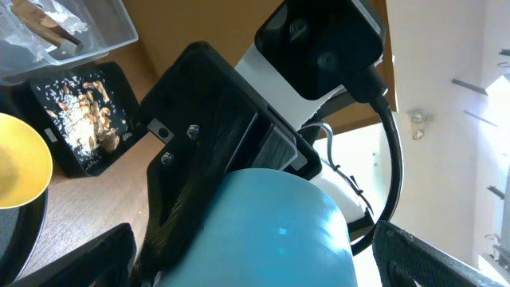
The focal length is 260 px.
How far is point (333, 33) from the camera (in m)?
0.109
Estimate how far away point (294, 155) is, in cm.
12.3
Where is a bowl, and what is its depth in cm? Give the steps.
Position in the image: (25, 155)
Edge pixels: (26, 123), (26, 203)
Size in pixels = 203 - 123 = 80 px
True size ≈ 10.6 cm
Depth = focal length · true size / size in pixels = 260 · 10.6 / 80 = 34.5 cm
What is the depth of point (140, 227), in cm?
59.0
